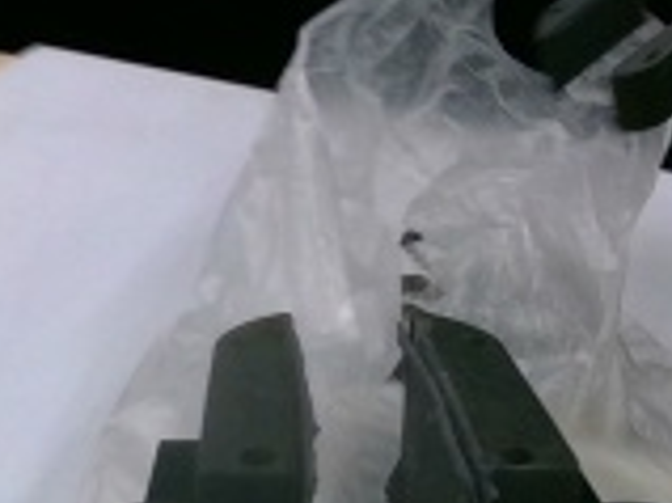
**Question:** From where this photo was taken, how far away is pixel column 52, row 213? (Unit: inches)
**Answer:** Somewhere near 19.1 inches.

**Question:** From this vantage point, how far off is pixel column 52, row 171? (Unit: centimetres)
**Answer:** Its depth is about 52.1 centimetres.

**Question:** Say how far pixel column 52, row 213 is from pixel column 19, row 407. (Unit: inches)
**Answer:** 5.8 inches or so.

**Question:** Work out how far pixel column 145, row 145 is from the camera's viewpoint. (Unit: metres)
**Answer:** Estimated at 0.549 metres.

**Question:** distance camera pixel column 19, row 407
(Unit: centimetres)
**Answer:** Pixel column 19, row 407 sits about 36.8 centimetres away.

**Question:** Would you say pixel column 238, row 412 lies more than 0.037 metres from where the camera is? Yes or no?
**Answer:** Yes

